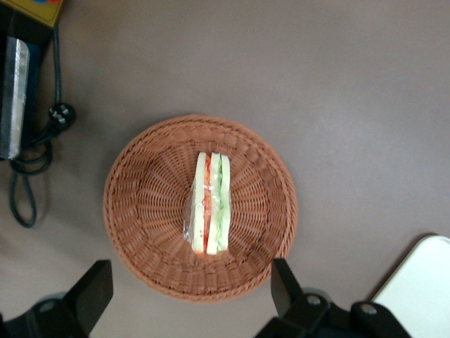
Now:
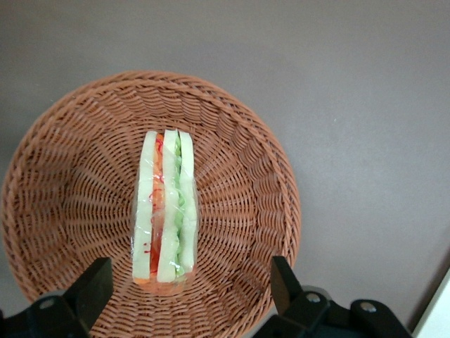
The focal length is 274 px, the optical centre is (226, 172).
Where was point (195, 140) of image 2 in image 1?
[230, 159]
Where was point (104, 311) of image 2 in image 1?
[161, 266]
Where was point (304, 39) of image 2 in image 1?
[316, 91]
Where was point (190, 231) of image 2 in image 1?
[226, 225]
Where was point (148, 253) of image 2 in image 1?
[202, 236]
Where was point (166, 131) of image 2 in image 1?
[212, 153]
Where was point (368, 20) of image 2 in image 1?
[365, 81]
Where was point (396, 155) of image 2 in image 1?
[374, 180]
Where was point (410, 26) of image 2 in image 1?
[396, 87]
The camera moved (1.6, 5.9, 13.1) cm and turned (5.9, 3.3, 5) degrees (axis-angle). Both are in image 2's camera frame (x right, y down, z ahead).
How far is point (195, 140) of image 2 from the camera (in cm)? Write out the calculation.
Same point in image 1: (230, 159)
Lens distortion: small
With the camera's turn undone = (230, 159) rotated by (-5.9, -3.3, -5) degrees = (214, 188)
Shift in y = 188 - 140 = 48 px
Pixels from centre = 188 - 172 = 16 px
Depth = (focal length × move down - pixels from centre × move ahead) / shift = (274 × 5.9 - 16 × 13.1) / 48 = (1616.6 - 209.6) / 48 = 1407 / 48 = 29.3 cm
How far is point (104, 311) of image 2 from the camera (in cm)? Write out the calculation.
Same point in image 1: (161, 266)
Lens distortion: small
With the camera's turn undone = (161, 266) rotated by (-5.9, -3.3, -5) degrees = (151, 307)
Shift in x = 151 - 104 = 47 px
Pixels from centre = 151 - 226 = -75 px
Depth = (focal length × move right - pixels from centre × move ahead) / shift = (274 × 1.6 - (-75) × 13.1) / 47 = (438.4 - (-982.5)) / 47 = 1420.9 / 47 = 30.2 cm
